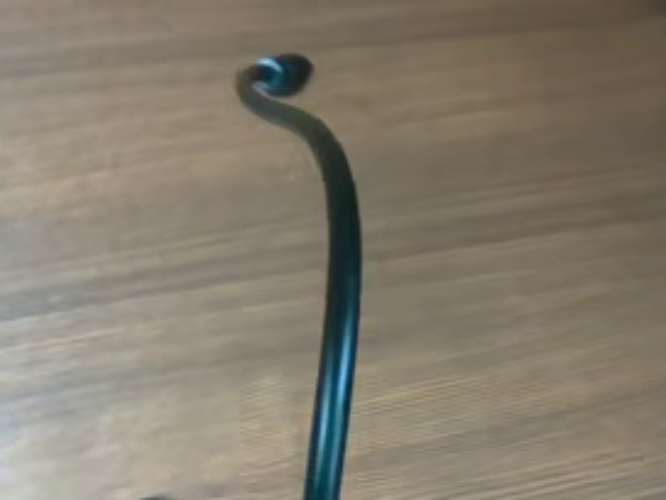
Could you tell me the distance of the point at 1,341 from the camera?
1.234ft

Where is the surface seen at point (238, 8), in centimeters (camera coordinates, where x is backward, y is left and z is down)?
(-43.9, 5.2, -13.3)

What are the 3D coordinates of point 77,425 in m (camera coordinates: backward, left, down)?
(-0.368, 0.120, 0.082)

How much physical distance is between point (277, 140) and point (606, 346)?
7.73 inches

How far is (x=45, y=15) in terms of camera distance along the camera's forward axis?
0.428 meters

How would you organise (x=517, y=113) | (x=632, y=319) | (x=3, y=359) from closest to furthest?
(x=3, y=359)
(x=632, y=319)
(x=517, y=113)

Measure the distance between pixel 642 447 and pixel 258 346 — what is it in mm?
192

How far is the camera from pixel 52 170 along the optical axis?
0.403m

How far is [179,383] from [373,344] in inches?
3.75

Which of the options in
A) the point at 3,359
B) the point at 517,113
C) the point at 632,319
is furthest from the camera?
the point at 517,113

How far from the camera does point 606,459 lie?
38.2 centimetres

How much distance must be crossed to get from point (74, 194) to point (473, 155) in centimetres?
20.8

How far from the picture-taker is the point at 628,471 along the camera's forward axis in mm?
381

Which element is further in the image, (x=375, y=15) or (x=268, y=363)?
(x=375, y=15)

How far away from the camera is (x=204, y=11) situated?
1.432ft

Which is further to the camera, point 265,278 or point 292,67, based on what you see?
point 292,67

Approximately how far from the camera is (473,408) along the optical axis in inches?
15.12

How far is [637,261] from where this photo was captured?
0.413 metres

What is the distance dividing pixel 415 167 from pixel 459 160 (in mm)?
24

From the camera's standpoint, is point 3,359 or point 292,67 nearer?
point 3,359

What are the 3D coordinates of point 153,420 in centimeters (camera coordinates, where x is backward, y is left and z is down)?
(-37.1, 8.5, 8.0)

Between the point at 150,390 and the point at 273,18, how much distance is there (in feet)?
0.692

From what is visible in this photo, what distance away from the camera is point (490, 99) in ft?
1.423
